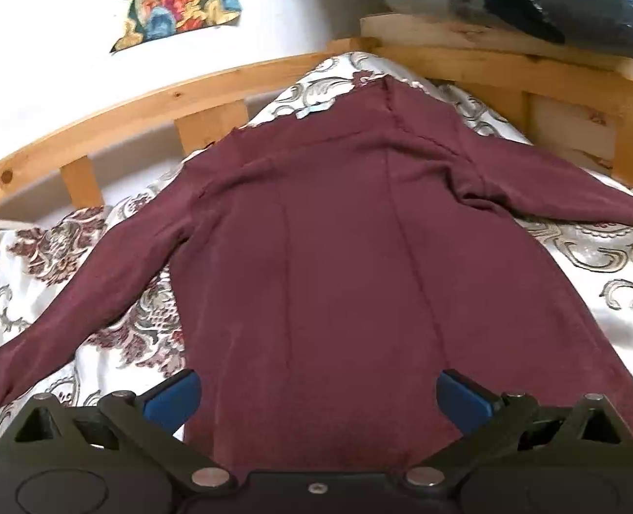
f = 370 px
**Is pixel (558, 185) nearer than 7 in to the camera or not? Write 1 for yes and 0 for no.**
0

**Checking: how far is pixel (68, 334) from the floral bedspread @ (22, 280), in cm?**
16.8 cm

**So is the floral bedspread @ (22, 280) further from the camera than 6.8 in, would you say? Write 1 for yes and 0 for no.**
1

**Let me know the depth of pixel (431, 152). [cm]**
38.8 cm

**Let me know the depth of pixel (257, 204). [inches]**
15.1 in

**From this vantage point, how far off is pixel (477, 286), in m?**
0.285 m

